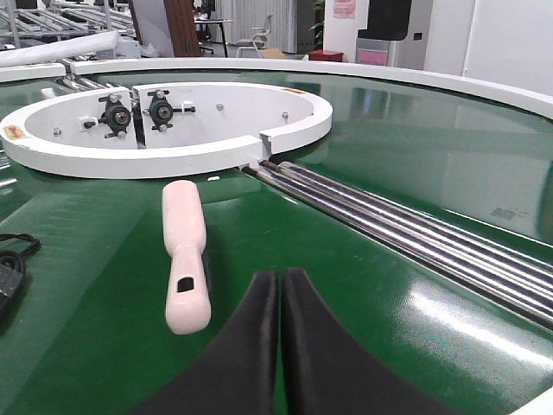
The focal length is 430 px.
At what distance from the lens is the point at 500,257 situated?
17.70 inches

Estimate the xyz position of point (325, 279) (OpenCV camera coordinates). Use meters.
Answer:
(0.044, 0.083, 0.409)

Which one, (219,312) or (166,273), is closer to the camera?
(219,312)

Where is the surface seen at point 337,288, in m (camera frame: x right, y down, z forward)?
(0.053, 0.088, 0.396)

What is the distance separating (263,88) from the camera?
1103 millimetres

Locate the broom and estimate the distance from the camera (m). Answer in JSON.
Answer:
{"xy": [187, 252], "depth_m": 0.335}

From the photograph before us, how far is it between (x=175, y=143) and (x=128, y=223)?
26.42 inches

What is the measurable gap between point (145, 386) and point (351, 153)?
21.90 inches

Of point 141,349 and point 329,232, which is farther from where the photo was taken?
point 329,232

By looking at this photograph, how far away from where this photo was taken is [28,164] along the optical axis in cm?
65.0

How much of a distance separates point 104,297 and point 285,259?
17.6cm

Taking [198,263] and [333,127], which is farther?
[333,127]

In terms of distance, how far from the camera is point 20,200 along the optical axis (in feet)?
1.848

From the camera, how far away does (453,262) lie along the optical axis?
439 millimetres

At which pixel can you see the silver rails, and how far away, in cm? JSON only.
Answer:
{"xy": [416, 233], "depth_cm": 49.4}

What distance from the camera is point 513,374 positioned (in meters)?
0.305

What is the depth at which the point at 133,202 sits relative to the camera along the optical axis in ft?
1.839

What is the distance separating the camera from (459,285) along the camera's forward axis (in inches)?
15.83

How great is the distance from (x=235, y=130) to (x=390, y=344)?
884 millimetres
